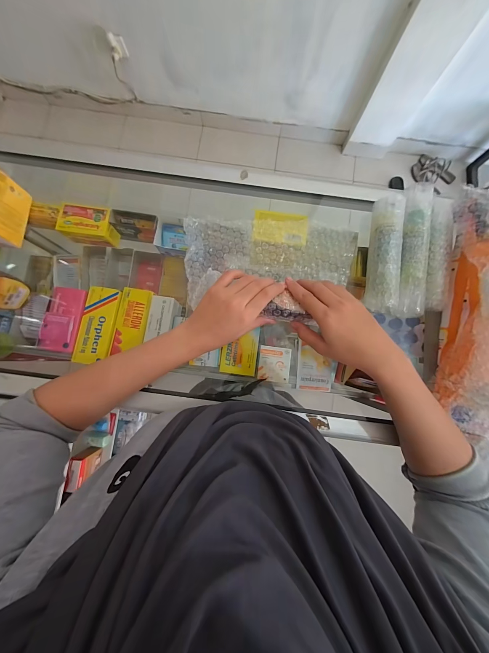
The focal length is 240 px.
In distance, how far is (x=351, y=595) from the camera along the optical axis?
0.173m

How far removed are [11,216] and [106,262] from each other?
1.419ft

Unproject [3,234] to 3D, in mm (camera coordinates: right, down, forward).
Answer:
(-334, -127, 338)

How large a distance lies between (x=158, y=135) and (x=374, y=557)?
198.1 cm

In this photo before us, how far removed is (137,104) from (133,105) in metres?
0.026

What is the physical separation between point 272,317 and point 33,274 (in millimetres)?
795

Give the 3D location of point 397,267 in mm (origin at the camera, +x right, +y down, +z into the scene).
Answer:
(213, -82, 340)

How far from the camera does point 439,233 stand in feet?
1.166

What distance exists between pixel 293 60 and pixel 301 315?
1.525 meters

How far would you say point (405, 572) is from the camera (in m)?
0.186

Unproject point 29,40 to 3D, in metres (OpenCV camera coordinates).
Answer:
(-1.072, -1.424, 1.215)

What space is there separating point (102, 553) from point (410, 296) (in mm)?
416

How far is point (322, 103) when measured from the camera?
51.95 inches

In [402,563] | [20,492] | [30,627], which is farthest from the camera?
[20,492]

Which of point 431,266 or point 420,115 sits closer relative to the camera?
point 431,266

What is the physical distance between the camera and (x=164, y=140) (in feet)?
4.953

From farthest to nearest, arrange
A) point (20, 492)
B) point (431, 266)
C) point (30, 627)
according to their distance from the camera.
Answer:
1. point (431, 266)
2. point (20, 492)
3. point (30, 627)

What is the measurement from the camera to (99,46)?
118.1 cm

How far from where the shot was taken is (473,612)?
188mm

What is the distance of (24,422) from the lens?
0.266 meters

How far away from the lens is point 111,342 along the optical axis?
0.519 meters

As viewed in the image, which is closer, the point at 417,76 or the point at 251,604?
the point at 251,604

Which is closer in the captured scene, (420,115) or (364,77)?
(364,77)
